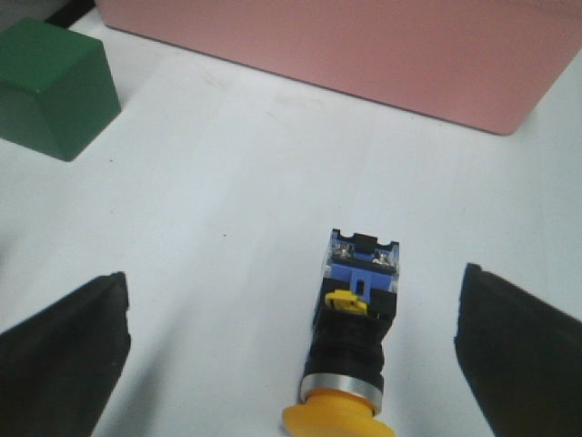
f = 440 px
Tell me if point [129, 199] is beyond 19 inches from the camera.
A: No B: Yes
Answer: A
Tell me if point [460, 163] is beyond 4.2 inches from the camera.
A: Yes B: No
Answer: A
Tell me if point [500, 313] is beyond 8.1 inches from the camera.
A: Yes B: No
Answer: B
